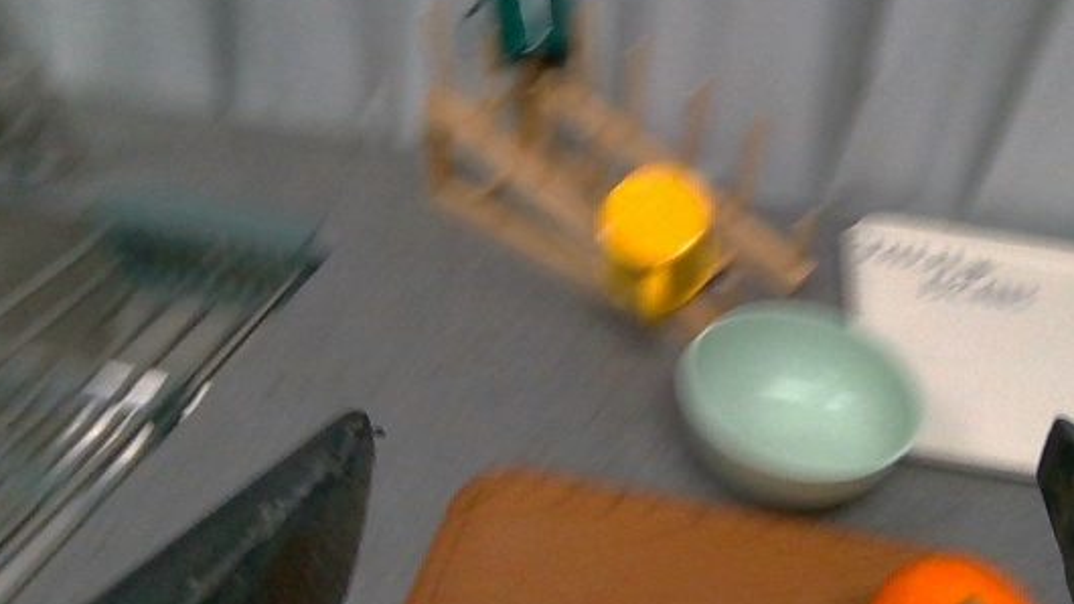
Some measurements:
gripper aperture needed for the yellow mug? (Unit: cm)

7.2 centimetres

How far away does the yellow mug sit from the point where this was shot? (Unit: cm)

50.9 centimetres

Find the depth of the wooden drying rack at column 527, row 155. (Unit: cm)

64.8 centimetres

